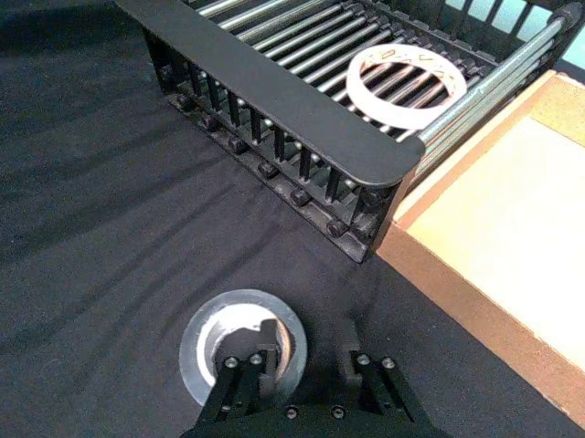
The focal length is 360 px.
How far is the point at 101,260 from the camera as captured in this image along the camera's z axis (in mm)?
219

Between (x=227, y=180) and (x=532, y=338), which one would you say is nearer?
(x=532, y=338)

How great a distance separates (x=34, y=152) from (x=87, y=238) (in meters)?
0.10

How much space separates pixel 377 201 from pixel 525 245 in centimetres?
12.6

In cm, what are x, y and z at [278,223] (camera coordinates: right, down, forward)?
(-1.1, -0.1, 23.7)

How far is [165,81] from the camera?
291 mm

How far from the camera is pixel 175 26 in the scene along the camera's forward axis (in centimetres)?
20.4

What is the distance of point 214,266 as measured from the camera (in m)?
0.22

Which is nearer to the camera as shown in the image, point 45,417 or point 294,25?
point 45,417

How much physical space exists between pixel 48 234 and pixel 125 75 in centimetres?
16.8

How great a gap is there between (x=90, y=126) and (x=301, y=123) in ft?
0.68

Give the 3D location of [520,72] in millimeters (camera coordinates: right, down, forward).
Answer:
(150, -101, 237)

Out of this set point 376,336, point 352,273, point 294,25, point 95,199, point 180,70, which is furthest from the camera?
point 294,25

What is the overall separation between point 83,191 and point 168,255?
0.08m

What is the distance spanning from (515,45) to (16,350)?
417mm

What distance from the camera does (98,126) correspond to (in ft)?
0.93

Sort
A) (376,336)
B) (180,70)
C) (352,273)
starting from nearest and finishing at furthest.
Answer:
1. (376,336)
2. (352,273)
3. (180,70)

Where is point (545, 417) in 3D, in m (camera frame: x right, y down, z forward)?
(0.124, 0.096, 0.177)

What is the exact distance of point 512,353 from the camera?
0.596 ft

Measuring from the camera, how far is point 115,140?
27.5cm

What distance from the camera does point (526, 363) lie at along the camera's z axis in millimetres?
178

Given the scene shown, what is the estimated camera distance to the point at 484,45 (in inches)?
12.76

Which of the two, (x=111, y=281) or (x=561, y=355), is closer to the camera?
(x=561, y=355)
